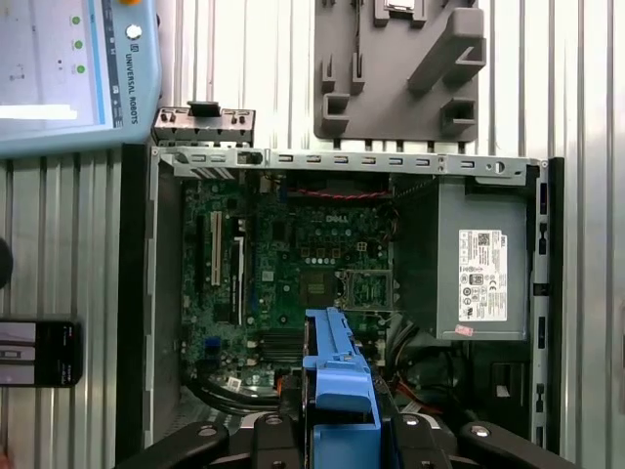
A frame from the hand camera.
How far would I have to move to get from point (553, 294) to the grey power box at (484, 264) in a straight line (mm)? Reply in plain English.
About 59 mm.
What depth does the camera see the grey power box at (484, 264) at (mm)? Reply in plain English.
That's 328 mm.
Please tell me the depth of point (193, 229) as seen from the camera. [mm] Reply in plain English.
About 454 mm.
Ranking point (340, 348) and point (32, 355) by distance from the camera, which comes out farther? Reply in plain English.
Point (32, 355) is the farther one.
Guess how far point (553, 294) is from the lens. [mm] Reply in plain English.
It's 317 mm away.
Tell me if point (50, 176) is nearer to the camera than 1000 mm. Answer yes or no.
yes
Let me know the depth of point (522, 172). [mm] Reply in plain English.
Point (522, 172) sits about 316 mm away.
